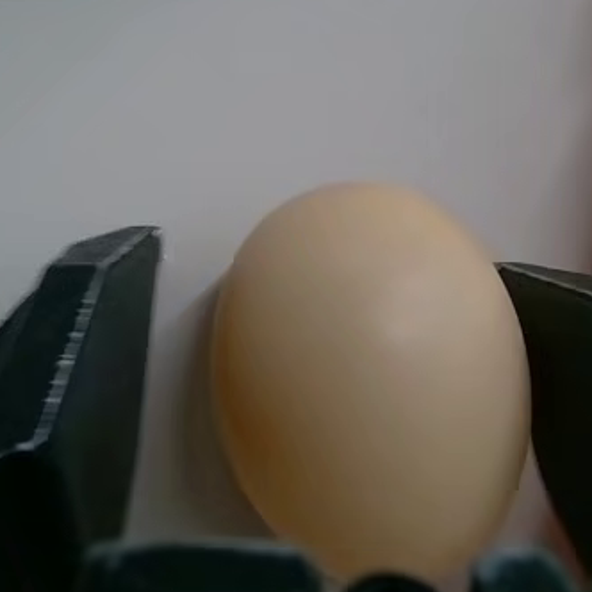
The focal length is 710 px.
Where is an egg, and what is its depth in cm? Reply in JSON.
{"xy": [371, 366], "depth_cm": 7.4}
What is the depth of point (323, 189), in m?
0.091
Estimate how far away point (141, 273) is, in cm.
9.2
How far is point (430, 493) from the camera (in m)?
0.073
